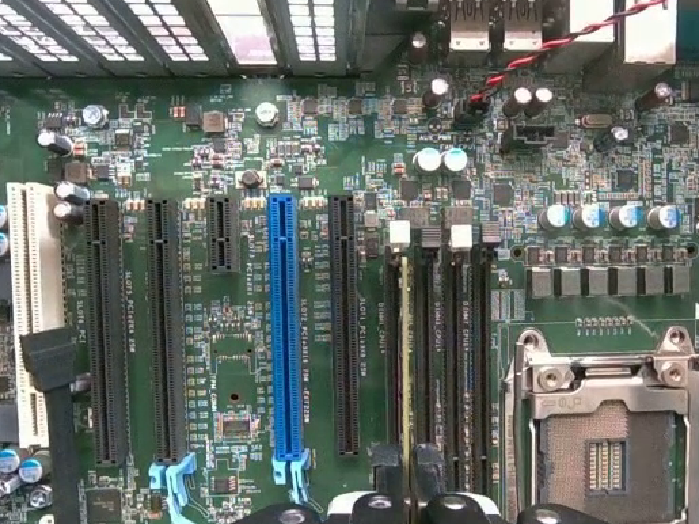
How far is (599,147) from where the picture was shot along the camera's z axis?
190 millimetres

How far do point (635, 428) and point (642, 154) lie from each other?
0.332ft

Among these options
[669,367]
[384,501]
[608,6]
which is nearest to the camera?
[384,501]

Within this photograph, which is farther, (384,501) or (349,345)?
(349,345)

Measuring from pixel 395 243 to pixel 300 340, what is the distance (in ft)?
0.160

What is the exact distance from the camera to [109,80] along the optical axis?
0.190 metres

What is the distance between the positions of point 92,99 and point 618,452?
226mm

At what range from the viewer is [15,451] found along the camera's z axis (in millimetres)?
182

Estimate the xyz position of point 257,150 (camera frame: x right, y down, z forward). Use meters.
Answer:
(-0.032, -0.039, 0.191)

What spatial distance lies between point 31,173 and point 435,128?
0.460 feet

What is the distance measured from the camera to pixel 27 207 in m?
0.176

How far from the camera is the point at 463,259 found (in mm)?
185

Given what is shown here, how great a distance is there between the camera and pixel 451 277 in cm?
18.8

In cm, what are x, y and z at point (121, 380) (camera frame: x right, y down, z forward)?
(-7.9, 4.1, 18.7)

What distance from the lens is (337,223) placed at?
0.600ft

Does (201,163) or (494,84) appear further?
(201,163)

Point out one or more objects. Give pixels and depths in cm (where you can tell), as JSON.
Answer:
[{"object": "silver processor socket", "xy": [611, 444], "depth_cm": 18.8}, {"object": "thin green ram", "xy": [406, 350]}]

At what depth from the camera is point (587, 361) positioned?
18.6 centimetres
